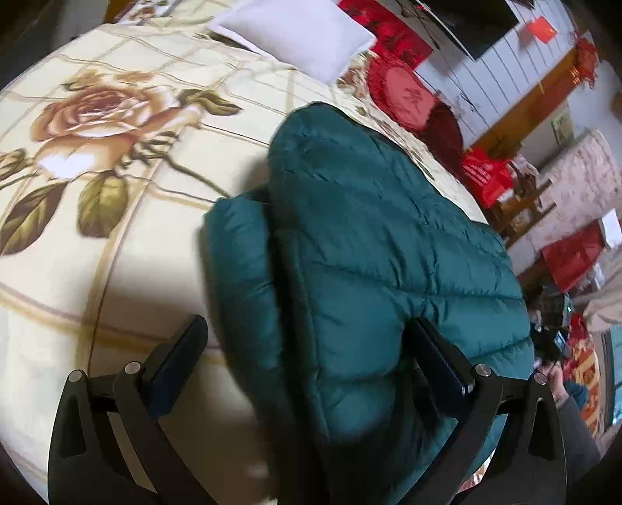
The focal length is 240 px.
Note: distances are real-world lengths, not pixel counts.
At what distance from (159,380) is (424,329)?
4.19 inches

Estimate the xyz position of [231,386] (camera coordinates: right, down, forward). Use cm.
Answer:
(-3.8, 6.8, 10.4)

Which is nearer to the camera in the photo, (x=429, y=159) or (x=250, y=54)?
(x=250, y=54)

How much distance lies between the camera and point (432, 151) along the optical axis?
0.921 meters

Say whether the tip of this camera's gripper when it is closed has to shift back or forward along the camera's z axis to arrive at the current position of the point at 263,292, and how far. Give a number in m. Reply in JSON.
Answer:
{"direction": "back", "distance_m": 0.034}

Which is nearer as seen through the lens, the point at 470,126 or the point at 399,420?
the point at 399,420

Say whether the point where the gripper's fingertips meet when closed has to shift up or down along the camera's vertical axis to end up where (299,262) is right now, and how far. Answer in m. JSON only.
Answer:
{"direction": "up", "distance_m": 0.032}

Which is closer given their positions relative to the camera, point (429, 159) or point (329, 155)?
point (329, 155)

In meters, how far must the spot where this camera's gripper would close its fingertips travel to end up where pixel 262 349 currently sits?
0.044

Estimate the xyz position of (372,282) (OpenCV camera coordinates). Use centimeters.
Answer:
(2.9, 1.2, 10.2)

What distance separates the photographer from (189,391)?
91 mm

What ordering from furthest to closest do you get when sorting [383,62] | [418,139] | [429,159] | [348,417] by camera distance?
[418,139]
[383,62]
[429,159]
[348,417]

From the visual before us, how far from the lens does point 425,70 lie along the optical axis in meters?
0.800

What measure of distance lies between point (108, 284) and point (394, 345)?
145 millimetres

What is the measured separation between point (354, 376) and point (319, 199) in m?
0.077

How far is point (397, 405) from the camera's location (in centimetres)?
8.5

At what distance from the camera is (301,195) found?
4.14 inches

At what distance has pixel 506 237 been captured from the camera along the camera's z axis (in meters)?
1.193

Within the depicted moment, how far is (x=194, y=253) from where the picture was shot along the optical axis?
0.427ft

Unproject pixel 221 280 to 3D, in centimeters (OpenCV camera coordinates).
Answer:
(-4.0, 1.2, 10.6)

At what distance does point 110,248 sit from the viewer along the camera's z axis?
10.0 centimetres

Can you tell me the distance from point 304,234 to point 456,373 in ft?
0.262

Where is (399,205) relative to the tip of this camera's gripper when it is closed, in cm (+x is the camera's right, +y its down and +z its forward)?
(5.7, -6.4, 0.7)

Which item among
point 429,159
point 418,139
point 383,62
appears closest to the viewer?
point 429,159

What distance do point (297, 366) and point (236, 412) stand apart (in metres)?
0.050

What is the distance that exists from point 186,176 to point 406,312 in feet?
0.545

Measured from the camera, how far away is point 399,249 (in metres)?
0.114
